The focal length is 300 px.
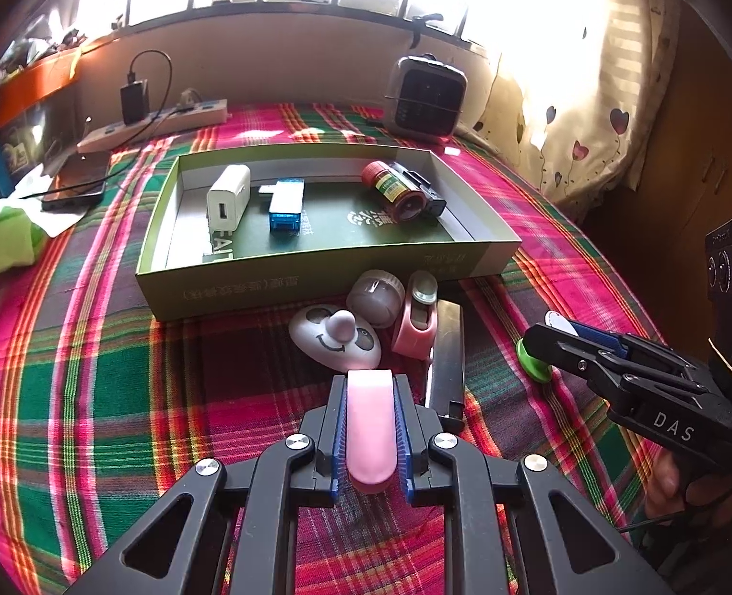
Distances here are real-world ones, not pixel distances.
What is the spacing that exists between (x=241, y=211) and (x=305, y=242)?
5.4 cm

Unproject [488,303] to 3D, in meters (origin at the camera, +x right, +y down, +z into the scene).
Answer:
(0.085, 0.004, 0.195)

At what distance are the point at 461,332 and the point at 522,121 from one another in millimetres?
625

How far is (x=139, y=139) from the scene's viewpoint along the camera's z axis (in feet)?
0.96

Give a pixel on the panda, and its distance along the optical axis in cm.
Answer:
[336, 340], 12.6 cm

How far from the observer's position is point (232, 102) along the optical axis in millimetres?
440

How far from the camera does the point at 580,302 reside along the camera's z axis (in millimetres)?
227

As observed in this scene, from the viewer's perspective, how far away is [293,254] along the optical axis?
134 mm

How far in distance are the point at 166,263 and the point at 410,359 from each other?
160mm

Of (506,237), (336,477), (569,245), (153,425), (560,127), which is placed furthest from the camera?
(560,127)

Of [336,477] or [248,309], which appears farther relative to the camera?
[248,309]

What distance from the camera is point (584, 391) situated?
0.519ft

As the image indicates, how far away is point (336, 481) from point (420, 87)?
45.9cm

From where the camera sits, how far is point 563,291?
0.23 m

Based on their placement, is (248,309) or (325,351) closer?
(325,351)

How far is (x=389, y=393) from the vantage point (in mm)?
111

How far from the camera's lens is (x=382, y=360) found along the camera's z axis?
5.89 inches

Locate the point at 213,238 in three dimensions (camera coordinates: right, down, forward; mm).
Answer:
(-104, -41, 180)
